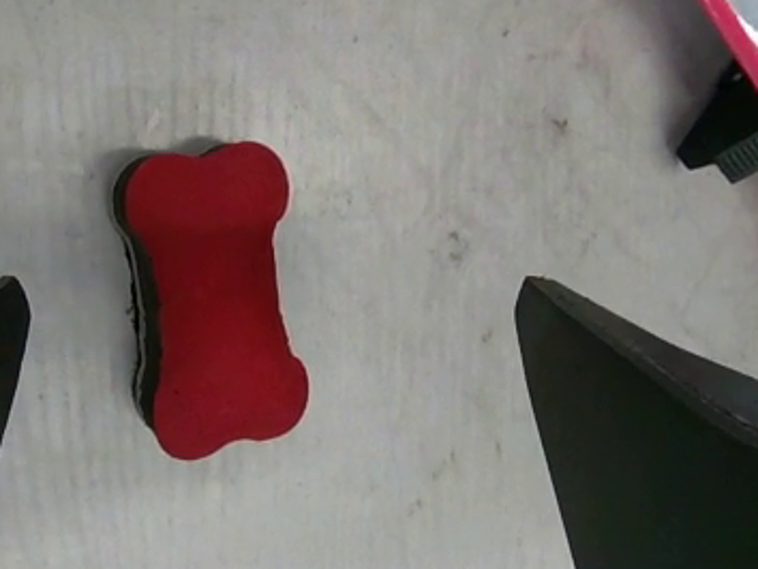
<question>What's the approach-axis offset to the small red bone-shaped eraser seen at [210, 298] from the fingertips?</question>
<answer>2.2cm</answer>
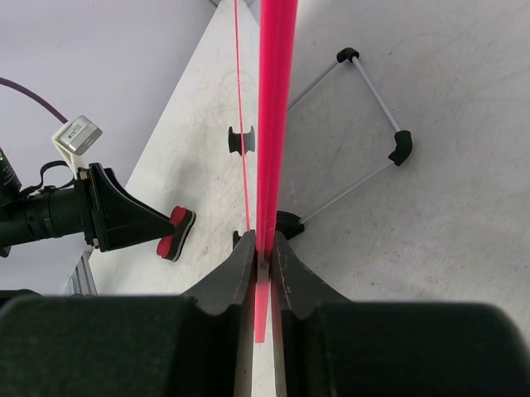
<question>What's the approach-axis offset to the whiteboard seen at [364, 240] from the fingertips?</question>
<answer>4.2cm</answer>
